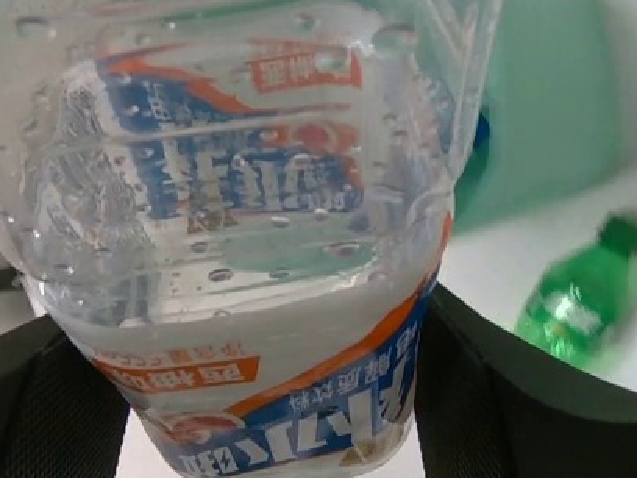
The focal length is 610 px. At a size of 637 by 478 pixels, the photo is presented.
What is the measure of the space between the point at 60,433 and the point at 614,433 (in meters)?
0.082

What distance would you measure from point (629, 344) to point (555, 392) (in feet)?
1.466

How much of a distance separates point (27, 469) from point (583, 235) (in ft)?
1.532

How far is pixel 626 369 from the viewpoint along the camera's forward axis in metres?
0.472

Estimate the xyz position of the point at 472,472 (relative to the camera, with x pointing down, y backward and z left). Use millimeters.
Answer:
(34, -92, -22)

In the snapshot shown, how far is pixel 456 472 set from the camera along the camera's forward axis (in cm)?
10.0

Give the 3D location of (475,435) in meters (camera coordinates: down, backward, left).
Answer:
(0.028, -0.090, -0.023)

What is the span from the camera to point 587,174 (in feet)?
1.421

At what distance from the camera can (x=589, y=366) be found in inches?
19.25

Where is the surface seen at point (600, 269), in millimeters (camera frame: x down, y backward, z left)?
(21, -437, -199)

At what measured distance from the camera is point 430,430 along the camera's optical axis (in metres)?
0.119

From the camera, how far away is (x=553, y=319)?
440 mm

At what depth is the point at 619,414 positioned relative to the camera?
0.221ft

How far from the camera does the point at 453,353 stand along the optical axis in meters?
0.101

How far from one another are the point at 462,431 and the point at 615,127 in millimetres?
420

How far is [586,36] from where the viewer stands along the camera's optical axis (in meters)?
0.426

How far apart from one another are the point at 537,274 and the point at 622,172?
0.340ft

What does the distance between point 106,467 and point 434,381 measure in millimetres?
66
